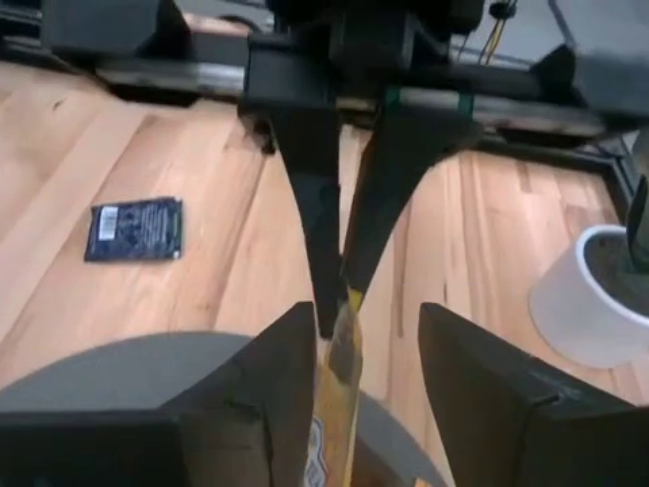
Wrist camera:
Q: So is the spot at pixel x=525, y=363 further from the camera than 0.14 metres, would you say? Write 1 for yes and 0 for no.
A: 0
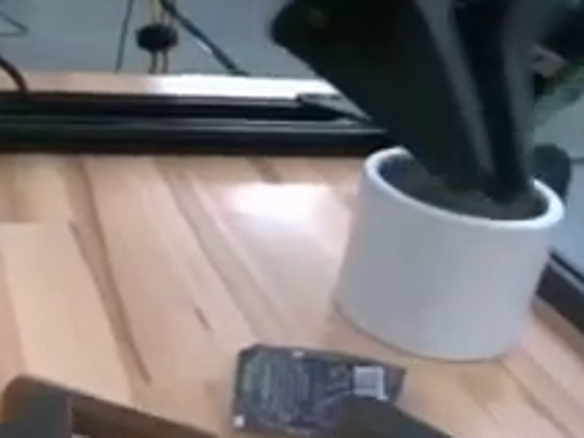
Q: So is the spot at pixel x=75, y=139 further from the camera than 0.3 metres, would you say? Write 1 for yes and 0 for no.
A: 1
